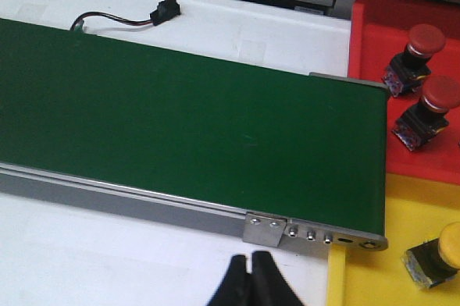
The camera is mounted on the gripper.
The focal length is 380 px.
Which is nearer the gripper, the red button at pixel column 427, row 39 or the yellow tray at pixel column 372, row 288?
A) the yellow tray
B) the red button
A
